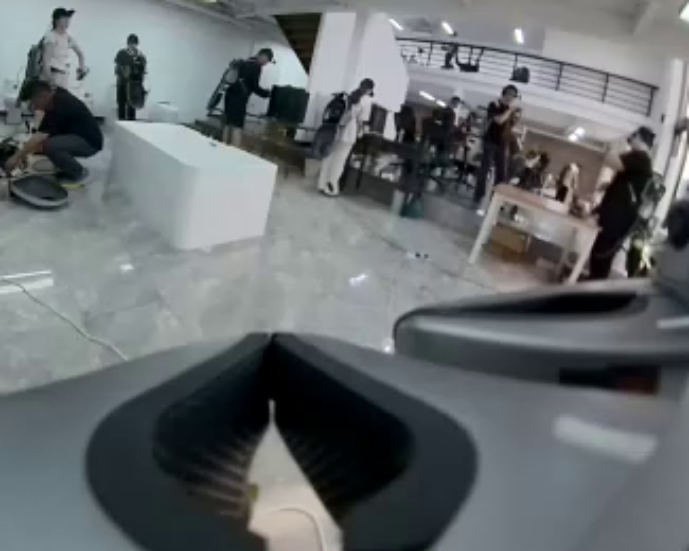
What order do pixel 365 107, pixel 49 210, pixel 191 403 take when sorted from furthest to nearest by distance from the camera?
1. pixel 365 107
2. pixel 49 210
3. pixel 191 403

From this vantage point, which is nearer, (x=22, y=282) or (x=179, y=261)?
(x=22, y=282)

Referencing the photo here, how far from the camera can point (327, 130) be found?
10.267 ft

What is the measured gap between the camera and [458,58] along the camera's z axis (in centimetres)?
371.3

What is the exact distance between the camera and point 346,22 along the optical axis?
3086 mm

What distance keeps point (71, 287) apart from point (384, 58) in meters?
4.05

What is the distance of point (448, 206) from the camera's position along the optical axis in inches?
142.72

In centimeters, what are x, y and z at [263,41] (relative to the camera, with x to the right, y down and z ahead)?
(-109.6, -355.2, 390.0)

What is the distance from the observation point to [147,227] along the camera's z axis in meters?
1.75

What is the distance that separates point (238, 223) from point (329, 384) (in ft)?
6.60

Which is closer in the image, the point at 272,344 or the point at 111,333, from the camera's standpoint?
the point at 272,344

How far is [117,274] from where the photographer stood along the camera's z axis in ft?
4.39

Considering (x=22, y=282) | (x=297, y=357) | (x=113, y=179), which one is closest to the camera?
(x=297, y=357)

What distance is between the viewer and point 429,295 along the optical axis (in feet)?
7.26

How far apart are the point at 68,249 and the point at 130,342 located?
0.73 meters

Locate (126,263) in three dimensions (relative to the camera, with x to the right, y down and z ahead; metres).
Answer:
(-1.104, -0.002, 1.422)

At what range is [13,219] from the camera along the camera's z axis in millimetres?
1207

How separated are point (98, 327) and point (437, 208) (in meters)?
3.43

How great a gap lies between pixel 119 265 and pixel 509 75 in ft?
15.57

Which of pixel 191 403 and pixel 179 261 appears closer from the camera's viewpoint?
pixel 191 403

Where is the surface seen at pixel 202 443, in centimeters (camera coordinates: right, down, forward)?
(-3.4, 4.6, 7.8)

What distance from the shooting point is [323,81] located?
3303 millimetres

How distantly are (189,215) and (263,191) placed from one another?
0.56 meters
